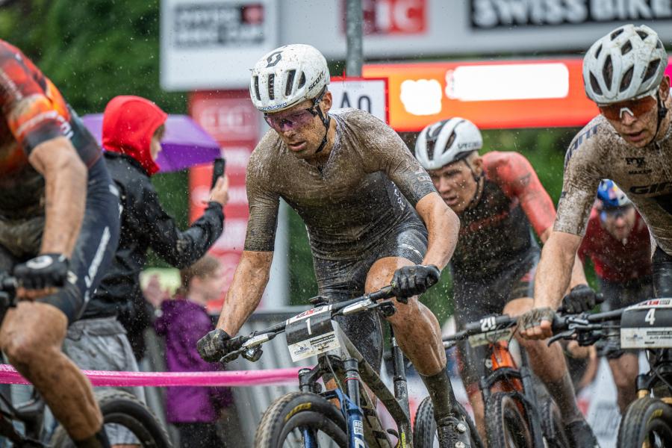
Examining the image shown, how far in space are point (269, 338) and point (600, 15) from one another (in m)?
18.1

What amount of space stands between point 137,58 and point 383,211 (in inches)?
921

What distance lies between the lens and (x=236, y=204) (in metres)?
26.1

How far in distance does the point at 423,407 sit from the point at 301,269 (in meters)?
17.2

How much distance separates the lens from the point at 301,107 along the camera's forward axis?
41.6ft

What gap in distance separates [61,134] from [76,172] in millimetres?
211

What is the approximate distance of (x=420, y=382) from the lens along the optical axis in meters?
16.8

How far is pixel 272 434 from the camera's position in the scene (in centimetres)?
1081

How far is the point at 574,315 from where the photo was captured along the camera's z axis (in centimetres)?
1239

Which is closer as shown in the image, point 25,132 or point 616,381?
point 25,132

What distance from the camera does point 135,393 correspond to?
1517 cm

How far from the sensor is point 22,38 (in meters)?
40.6

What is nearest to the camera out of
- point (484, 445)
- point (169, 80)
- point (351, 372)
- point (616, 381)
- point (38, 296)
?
point (38, 296)

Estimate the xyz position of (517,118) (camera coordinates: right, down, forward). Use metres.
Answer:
(1.91, -1.11, 26.46)

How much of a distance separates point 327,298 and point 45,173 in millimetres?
3428

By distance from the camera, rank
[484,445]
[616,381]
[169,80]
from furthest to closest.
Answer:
[169,80]
[616,381]
[484,445]

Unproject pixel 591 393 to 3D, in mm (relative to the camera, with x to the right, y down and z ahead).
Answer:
(2153, 1424, 21175)

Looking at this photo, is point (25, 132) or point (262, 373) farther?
point (262, 373)

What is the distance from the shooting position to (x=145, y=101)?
621 inches

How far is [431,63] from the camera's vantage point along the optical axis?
24888mm

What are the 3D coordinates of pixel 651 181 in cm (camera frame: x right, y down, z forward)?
(164, -22, 1304)

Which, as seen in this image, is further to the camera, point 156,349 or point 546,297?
point 156,349

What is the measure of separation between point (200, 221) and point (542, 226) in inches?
88.1
